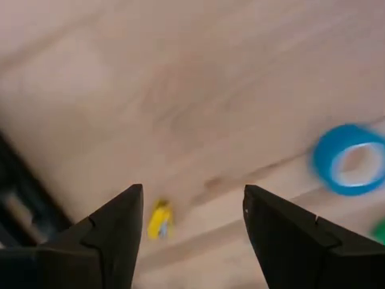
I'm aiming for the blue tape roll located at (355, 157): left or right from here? right
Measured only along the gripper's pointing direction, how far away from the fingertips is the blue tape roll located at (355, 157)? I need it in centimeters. 11.9
